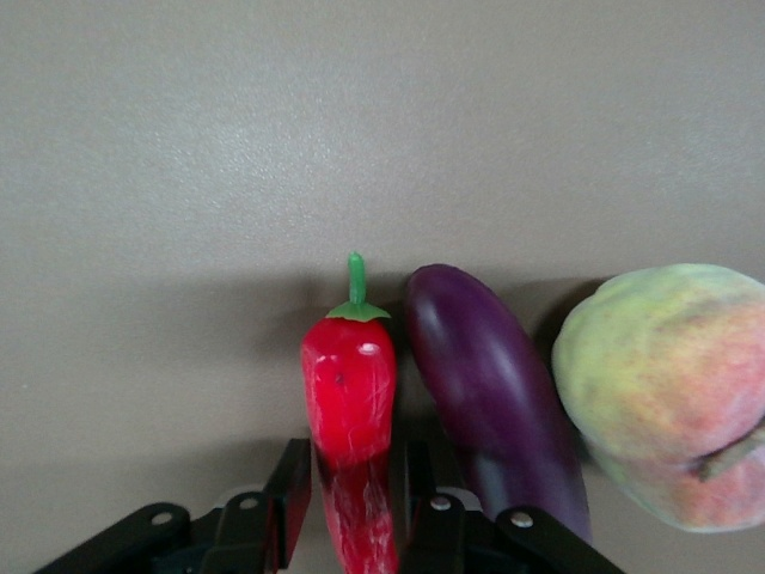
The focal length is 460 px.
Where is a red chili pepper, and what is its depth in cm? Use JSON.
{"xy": [347, 352], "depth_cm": 14.0}
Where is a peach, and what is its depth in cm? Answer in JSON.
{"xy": [660, 353], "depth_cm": 12.4}
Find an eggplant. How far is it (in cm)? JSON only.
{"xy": [508, 429], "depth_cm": 13.8}
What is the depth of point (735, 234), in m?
0.183
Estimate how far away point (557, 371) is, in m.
0.160
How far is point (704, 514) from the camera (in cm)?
12.6
